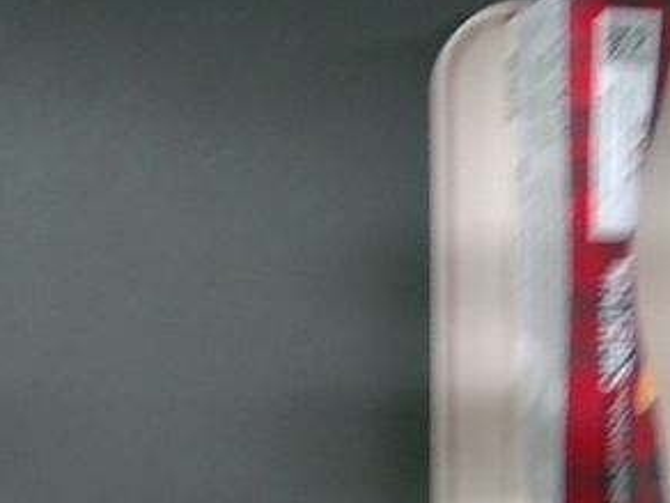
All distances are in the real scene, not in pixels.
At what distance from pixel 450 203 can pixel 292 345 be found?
0.098m

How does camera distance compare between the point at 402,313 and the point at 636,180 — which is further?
the point at 402,313

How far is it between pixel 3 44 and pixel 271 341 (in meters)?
0.186

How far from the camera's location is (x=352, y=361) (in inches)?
16.54

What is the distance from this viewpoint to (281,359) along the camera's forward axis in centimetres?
42.0

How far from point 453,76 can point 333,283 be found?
108 mm

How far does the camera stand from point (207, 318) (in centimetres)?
41.8

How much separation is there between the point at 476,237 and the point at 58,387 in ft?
0.690

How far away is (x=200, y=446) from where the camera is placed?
425mm

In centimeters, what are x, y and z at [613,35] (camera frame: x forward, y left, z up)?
(31.8, -9.6, 7.5)

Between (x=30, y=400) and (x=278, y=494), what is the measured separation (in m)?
0.129

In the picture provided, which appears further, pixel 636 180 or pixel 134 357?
pixel 134 357

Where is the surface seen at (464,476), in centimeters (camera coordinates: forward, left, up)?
(42.4, -6.0, -10.6)

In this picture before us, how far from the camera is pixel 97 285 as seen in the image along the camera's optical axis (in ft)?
1.363

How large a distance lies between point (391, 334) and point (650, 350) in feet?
0.386

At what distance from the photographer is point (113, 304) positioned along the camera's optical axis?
0.417 metres

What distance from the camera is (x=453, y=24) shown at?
1.319 feet

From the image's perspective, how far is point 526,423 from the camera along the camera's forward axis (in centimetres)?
41.1

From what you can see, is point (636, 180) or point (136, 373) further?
point (136, 373)

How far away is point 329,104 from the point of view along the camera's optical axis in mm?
406

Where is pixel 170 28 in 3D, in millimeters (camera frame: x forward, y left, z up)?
(402, 75, 102)
